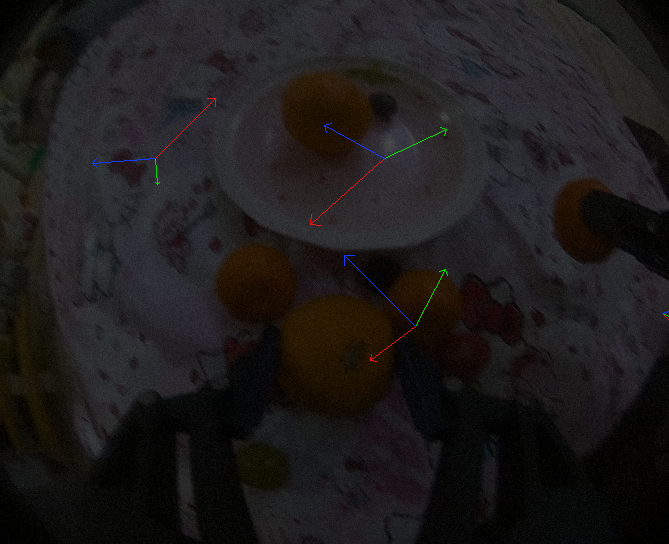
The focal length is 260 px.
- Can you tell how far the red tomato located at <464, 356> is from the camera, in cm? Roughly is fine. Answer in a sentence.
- It's about 12cm away.
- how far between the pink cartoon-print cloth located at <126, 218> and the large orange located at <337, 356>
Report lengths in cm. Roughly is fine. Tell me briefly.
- Looks like 17cm.
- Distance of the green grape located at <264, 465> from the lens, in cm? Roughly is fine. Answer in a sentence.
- That's 10cm.
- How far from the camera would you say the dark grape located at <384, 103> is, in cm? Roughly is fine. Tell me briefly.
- 18cm from the camera.
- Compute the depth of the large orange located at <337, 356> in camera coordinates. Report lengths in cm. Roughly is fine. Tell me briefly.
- Depth: 10cm.
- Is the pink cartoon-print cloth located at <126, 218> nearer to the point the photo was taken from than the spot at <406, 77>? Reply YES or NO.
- YES
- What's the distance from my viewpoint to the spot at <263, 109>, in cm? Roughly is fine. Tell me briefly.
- 17cm or so.
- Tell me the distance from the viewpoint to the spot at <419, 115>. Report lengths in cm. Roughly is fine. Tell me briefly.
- Close to 18cm.
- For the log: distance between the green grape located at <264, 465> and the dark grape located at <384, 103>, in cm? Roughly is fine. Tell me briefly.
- Close to 26cm.
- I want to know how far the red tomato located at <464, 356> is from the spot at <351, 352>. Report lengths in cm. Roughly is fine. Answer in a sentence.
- My estimate is 7cm.
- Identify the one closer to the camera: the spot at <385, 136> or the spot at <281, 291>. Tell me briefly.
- Looks like the spot at <281, 291>.
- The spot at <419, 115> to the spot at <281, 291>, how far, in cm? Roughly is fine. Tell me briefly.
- Straight line: 18cm.
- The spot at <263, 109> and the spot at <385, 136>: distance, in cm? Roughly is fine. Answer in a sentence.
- I'd say 10cm.
